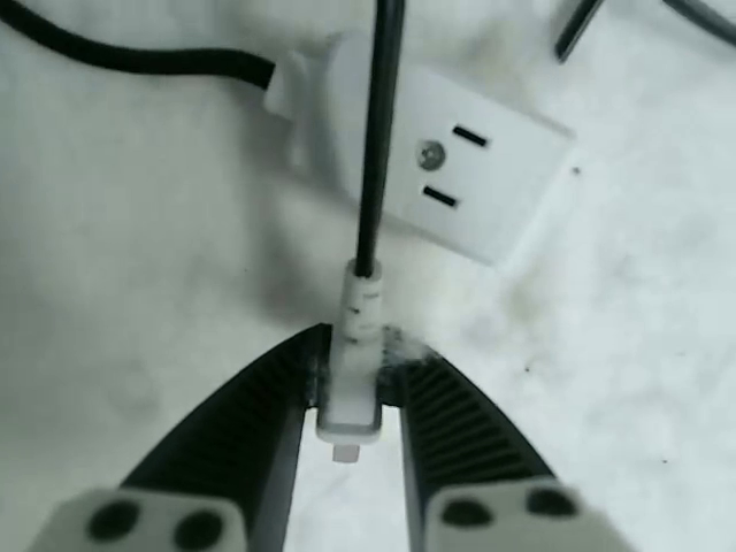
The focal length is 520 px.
How much further from the camera does point (36, 453) appear to be than point (39, 68) (centimeters)?
Answer: 2.7
Range to the white outlet socket @ (466, 173) (centimeters)?
Answer: 9.9
What depth does the camera see the small white two-prong plug @ (350, 390) at (centimeters)?
Answer: 11.4
If you measured from the camera, would point (139, 147) or point (311, 466) be closer?
Answer: point (139, 147)
